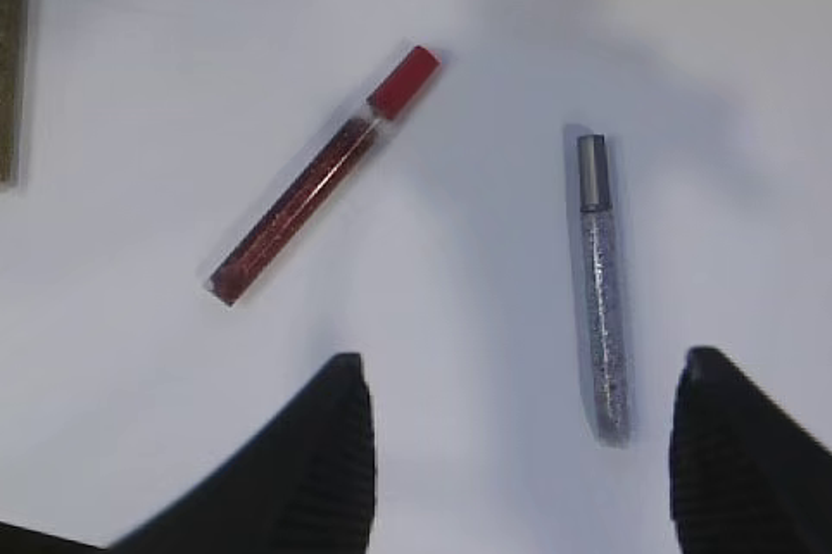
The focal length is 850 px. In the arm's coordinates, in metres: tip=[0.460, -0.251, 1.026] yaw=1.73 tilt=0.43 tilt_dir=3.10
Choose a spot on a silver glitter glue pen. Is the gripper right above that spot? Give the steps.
Silver glitter glue pen: pixel (599, 285)
Going straight down, the gripper lands at: (457, 255)
Offset right in the image ≈ 0.059 m
Offset up in the image ≈ -0.012 m
Image right, in the arm's axes = (cos(yaw), sin(yaw)) = (cos(1.73), sin(1.73)) = (-0.159, 0.987)
Image up, in the arm's axes = (-sin(yaw), cos(yaw)) = (-0.987, -0.159)
Move = offset right × image right + offset up × image up = 0.059 × (-0.159, 0.987) + (-0.012) × (-0.987, -0.159) = (0.002, 0.060) m
New position = tip + move = (0.460, -0.251) + (0.002, 0.060) = (0.462, -0.191) m
Distance to move = √(0.002² + 0.060²) = 0.060 m
Lined up (within 0.02 m)? 0.060 ≥ 0.02, so no
